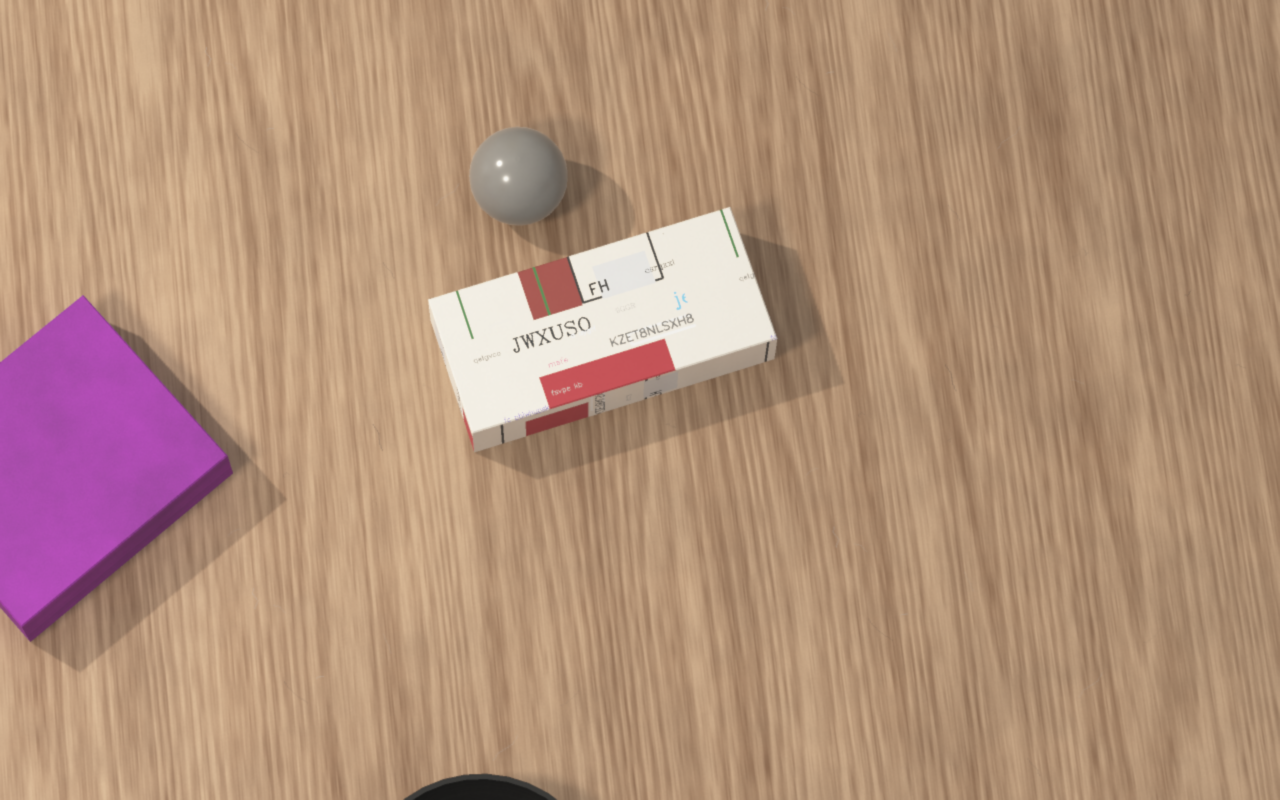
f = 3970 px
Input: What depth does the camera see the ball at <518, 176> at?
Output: About 226 cm
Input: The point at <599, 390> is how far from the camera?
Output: About 224 cm
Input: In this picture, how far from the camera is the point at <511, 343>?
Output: About 225 cm
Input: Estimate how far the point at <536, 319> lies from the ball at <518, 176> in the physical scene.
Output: About 8 cm
